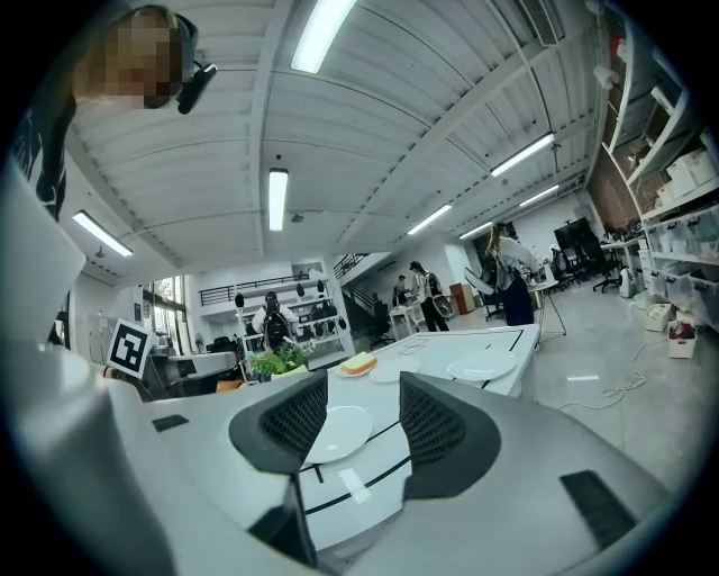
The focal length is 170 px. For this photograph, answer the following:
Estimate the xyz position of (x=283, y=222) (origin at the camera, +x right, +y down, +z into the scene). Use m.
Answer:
(-1.490, -1.276, 2.881)

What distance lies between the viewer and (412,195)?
303.9 cm

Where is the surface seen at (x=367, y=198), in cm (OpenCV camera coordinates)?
(9.1, -168.5, 288.7)

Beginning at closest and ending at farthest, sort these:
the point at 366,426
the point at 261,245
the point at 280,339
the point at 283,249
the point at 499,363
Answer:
the point at 366,426 < the point at 499,363 < the point at 280,339 < the point at 261,245 < the point at 283,249

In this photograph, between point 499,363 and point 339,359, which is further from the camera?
point 339,359

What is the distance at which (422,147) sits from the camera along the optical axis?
1776 mm

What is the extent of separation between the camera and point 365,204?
10.004 feet

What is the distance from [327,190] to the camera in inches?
95.86

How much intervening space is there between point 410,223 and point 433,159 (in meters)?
2.169

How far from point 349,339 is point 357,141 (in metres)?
3.733

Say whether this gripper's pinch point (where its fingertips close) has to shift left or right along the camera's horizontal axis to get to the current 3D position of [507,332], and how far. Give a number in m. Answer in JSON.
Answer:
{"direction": "right", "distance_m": 0.494}

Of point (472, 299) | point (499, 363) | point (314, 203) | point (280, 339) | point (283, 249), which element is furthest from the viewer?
point (472, 299)

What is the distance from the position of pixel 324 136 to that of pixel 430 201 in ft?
9.038

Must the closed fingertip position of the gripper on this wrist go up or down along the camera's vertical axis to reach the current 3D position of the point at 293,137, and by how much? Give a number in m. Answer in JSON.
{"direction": "up", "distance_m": 1.715}

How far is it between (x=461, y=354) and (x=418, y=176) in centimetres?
305.3

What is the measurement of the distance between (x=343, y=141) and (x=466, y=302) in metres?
5.160

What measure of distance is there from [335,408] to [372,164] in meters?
2.729

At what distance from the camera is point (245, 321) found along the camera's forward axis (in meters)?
2.845

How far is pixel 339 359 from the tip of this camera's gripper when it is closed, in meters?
3.717

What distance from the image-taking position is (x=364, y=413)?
29.3cm

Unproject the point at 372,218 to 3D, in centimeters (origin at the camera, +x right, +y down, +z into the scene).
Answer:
(21.3, -161.2, 364.9)

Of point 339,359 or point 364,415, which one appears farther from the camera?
point 339,359

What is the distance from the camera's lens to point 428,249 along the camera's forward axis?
5174 millimetres

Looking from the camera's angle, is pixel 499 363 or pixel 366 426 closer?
pixel 366 426

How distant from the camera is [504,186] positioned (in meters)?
2.935

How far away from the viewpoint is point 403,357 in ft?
1.924

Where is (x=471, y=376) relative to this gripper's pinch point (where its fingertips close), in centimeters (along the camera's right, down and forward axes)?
(24.1, 13.3, 20.0)
